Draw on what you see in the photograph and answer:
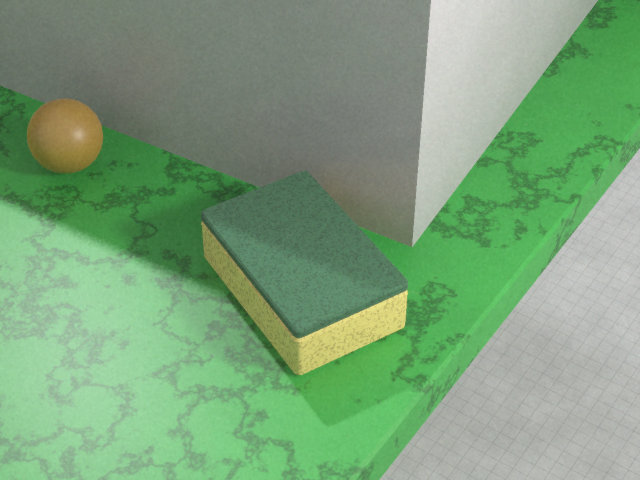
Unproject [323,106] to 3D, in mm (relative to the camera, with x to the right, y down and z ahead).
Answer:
(2, -70, 664)

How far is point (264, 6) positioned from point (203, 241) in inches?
5.06

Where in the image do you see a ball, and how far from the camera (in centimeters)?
(64,136), 70.9 centimeters

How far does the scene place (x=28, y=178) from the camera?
0.735 m

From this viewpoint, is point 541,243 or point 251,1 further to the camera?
point 541,243

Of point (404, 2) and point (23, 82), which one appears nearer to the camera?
point (404, 2)

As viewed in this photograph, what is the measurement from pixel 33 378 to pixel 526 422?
1.004 meters

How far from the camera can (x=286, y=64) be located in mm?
659

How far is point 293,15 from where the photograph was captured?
63.6cm

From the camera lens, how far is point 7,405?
61.5 cm

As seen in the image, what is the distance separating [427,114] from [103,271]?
0.630 feet

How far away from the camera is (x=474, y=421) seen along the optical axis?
5.054ft

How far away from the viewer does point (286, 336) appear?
0.619 m

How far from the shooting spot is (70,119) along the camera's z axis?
711mm

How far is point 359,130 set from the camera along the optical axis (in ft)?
2.170

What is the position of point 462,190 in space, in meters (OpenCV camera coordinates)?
(0.082, -0.028, 0.730)

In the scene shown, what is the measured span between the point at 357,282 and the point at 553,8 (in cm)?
25.3

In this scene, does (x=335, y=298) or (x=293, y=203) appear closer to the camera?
(x=335, y=298)
